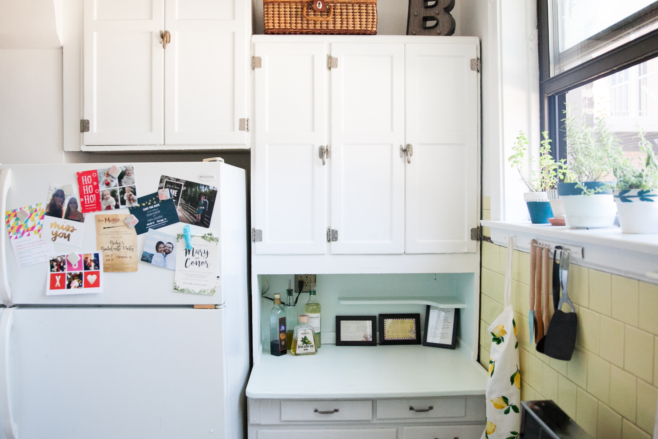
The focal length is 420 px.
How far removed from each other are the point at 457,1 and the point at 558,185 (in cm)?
142

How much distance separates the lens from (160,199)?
5.02 ft

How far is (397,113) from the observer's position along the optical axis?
1.97 m

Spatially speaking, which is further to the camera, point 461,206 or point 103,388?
point 461,206

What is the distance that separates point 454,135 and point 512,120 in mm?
260

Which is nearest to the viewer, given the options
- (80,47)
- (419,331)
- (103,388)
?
(103,388)

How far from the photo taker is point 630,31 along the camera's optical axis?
1.34 m

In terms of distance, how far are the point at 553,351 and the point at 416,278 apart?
1070 mm

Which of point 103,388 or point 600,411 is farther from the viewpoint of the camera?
point 103,388

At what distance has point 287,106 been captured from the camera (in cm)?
194

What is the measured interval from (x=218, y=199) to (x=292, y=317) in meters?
1.01

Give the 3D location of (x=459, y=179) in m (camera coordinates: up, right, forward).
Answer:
(0.19, 0.62, 2.01)

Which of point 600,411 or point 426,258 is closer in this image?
point 600,411

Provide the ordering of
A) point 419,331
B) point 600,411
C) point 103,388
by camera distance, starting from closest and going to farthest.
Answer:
point 600,411, point 103,388, point 419,331

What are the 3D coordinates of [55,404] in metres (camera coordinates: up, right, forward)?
(-0.68, -1.01, 1.56)

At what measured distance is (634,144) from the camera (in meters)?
1.37

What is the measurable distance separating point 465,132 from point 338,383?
1280mm

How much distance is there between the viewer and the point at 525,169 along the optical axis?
6.00 ft

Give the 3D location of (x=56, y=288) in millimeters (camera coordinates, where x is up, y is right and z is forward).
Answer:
(-250, -1000, 1526)

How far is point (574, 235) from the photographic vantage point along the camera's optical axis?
1183 mm

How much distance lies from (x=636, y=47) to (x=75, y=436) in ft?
7.55

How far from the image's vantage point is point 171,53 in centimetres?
184

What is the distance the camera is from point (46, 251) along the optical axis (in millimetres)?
1524
